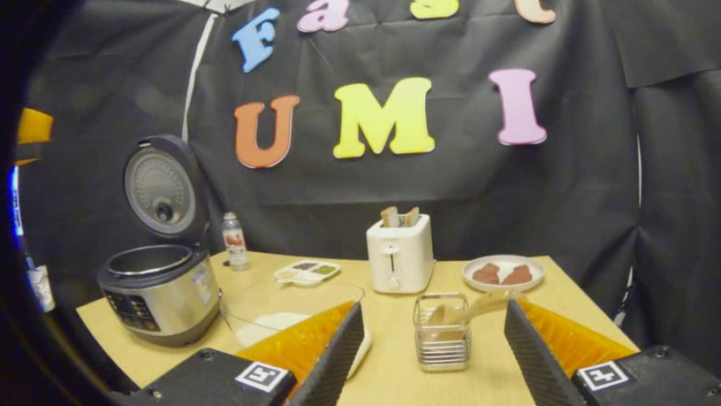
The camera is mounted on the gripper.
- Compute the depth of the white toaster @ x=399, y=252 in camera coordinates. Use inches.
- Approximately 24.2in
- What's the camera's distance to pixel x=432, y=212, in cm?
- Approximately 91.1cm
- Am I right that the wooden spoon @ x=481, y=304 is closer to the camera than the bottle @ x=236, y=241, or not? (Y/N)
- Y
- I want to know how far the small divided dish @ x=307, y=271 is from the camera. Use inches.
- Approximately 32.0in
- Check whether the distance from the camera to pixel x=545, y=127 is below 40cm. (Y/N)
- N
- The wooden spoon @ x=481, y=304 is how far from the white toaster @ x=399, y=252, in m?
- Approximately 0.333m
